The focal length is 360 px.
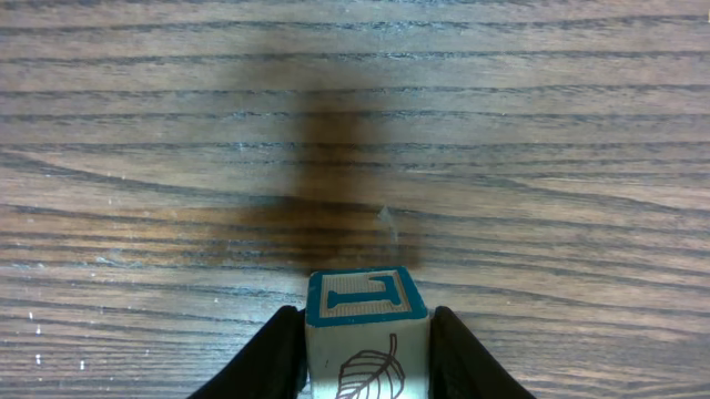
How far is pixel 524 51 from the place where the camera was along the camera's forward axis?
10.0cm

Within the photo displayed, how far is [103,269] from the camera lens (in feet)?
0.351

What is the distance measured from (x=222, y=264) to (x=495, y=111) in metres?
0.092

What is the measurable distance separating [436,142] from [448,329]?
52mm

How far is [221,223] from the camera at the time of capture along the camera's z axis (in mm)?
106

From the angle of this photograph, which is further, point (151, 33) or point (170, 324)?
point (170, 324)

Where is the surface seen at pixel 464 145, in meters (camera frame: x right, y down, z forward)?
(0.032, -0.016, 0.105)

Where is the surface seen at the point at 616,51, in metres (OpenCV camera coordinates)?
(0.074, -0.042, 0.101)

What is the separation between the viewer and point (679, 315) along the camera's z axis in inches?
4.92

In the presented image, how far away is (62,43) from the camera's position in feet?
0.300

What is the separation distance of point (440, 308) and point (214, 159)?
0.073 metres

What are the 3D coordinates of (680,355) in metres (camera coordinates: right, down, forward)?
(0.117, 0.056, 0.129)

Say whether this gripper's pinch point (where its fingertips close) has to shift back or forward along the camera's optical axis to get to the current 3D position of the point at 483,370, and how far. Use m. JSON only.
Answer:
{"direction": "back", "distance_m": 0.033}

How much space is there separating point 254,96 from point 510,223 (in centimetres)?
8.5

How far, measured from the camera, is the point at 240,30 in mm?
94

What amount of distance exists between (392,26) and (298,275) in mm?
77

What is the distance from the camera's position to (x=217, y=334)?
115mm

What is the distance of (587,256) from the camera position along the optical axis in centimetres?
11.7

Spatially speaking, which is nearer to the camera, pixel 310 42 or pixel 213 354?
pixel 310 42

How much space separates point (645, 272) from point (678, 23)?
0.251 feet

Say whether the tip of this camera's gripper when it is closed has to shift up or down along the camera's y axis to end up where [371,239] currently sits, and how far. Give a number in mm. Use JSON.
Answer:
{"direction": "up", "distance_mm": 22}

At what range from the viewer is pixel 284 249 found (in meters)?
0.109

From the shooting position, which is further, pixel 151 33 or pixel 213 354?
pixel 213 354

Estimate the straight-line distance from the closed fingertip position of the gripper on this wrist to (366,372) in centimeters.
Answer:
1.5

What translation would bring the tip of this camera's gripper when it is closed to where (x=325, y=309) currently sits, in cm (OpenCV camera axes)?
(-0.6, -0.8, -0.9)
